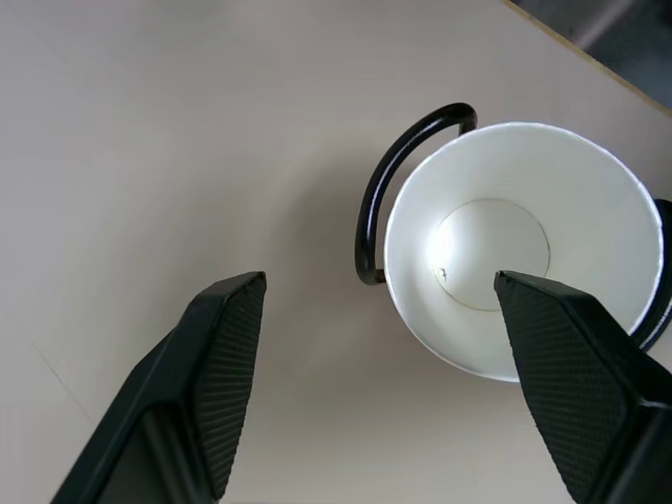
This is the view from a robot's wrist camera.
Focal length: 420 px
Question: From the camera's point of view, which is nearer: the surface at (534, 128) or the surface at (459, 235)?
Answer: the surface at (534, 128)

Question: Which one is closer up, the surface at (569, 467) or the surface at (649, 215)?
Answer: the surface at (569, 467)

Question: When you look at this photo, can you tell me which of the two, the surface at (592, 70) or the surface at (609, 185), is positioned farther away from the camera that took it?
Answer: the surface at (592, 70)

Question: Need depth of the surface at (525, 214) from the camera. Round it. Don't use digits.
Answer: eight inches

